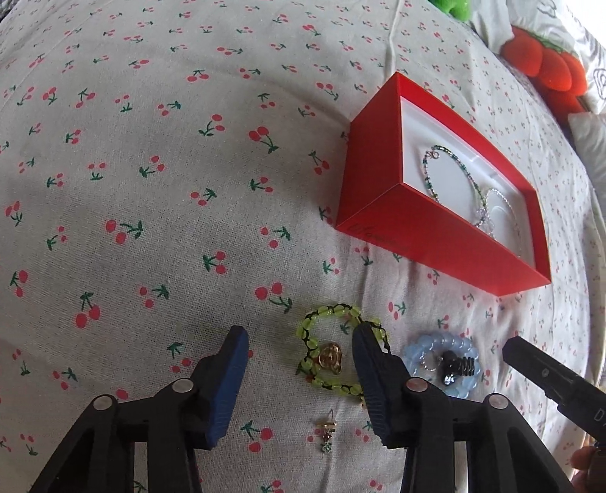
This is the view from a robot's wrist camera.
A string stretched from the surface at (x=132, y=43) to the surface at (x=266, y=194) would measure 167mm.
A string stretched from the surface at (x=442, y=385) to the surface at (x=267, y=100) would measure 221mm.
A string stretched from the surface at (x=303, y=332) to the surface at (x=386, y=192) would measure 77mm.
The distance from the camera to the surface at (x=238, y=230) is 133mm.
